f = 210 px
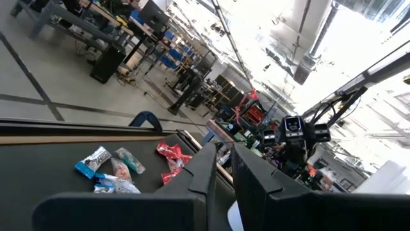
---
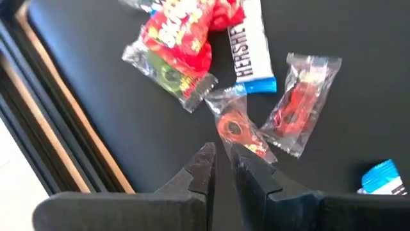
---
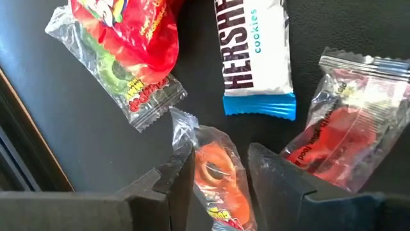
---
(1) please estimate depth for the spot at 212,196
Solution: 11 cm
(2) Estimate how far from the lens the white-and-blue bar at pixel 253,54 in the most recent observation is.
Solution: 9 cm
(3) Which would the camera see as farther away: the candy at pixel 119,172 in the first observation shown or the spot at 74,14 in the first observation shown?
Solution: The spot at 74,14 in the first observation shown
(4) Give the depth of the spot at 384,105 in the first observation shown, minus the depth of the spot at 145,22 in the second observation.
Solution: 359 cm
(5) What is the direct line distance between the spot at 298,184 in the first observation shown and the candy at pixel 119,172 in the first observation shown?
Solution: 39 cm
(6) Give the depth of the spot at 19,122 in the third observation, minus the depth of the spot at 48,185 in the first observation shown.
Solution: -13 cm
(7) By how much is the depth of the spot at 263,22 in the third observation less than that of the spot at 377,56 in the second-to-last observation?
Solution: 7 cm
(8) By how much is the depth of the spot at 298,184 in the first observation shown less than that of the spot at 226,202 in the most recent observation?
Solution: 5 cm
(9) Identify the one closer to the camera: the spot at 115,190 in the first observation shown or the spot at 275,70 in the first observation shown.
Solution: The spot at 115,190 in the first observation shown
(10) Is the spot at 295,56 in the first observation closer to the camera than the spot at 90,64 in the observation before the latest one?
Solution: Nope
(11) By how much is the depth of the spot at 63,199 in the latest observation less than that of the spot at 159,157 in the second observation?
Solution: 17 cm
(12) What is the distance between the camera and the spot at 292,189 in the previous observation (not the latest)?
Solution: 6 cm
